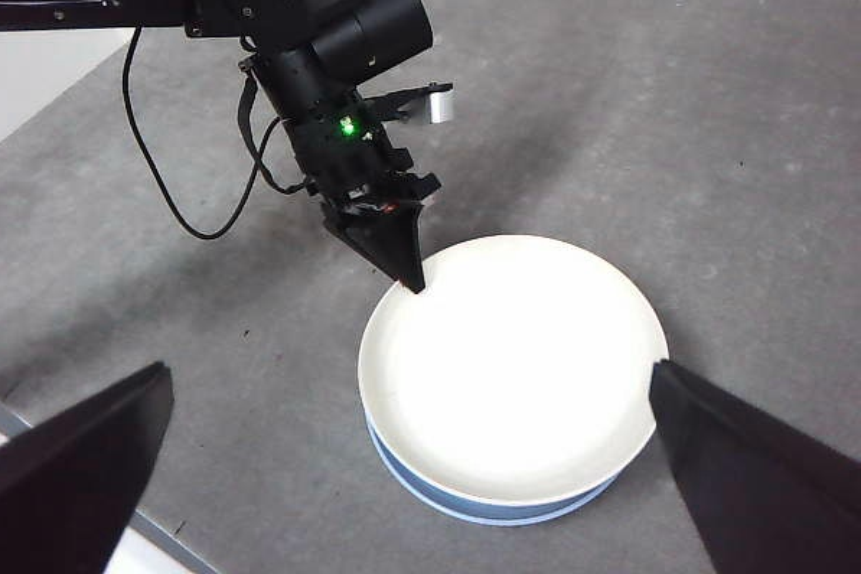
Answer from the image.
**Question:** distance gripper fingertips→the white plate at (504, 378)?
**Answer:** 34.3 cm

